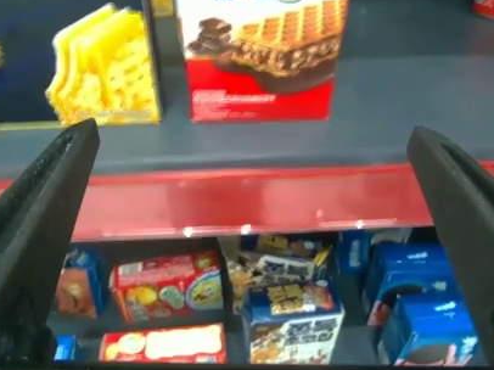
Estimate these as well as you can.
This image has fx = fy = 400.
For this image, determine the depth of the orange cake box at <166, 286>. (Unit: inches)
about 22.9 inches

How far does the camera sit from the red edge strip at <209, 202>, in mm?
about 260 millimeters

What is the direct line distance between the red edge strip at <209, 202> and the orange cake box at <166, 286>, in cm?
about 36.6 centimeters

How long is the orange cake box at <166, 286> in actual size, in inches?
about 6.2 inches

